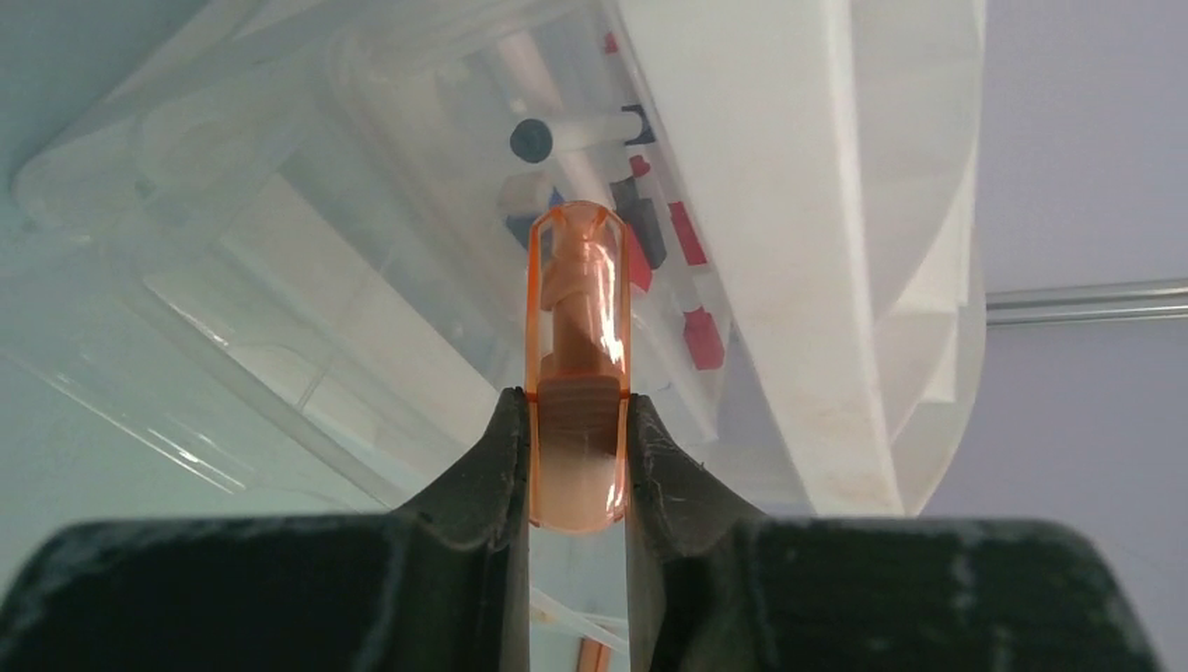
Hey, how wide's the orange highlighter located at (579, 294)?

2.3 centimeters

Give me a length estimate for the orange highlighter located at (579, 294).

7.4 centimeters

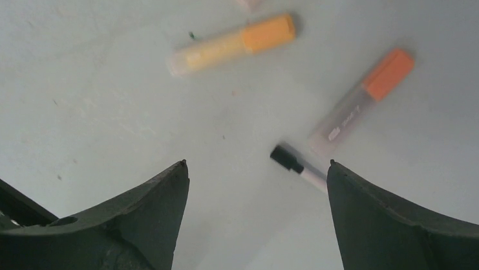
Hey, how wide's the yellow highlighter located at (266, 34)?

2.1 centimeters

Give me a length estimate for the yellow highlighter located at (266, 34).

12.2 centimeters

